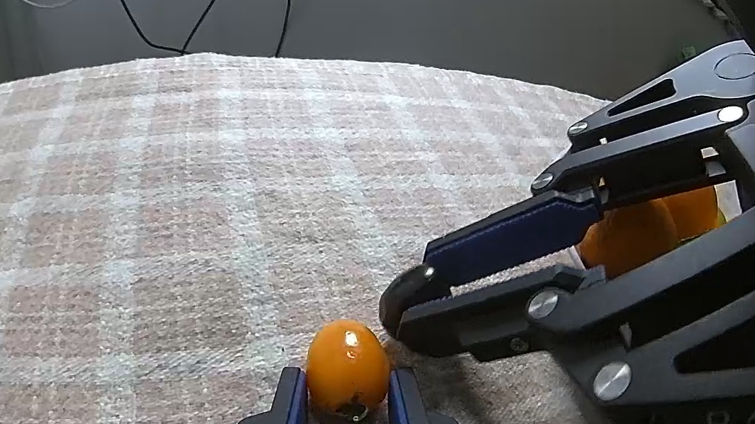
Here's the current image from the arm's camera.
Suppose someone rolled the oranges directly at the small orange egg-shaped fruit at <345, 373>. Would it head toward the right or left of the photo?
left

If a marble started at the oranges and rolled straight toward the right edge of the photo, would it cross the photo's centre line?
no

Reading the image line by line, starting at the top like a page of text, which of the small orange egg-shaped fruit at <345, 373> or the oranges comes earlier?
the oranges

